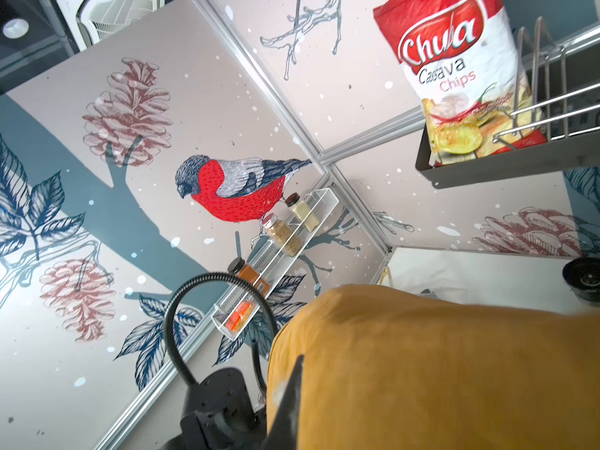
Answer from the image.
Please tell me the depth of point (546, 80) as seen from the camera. Approximately 30.8cm
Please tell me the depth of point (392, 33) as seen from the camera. Approximately 35.4cm
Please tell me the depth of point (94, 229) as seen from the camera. Approximately 58.2cm
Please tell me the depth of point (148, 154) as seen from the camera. Approximately 63.2cm
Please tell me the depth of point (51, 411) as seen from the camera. Approximately 54.3cm
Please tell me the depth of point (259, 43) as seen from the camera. Approximately 68.2cm
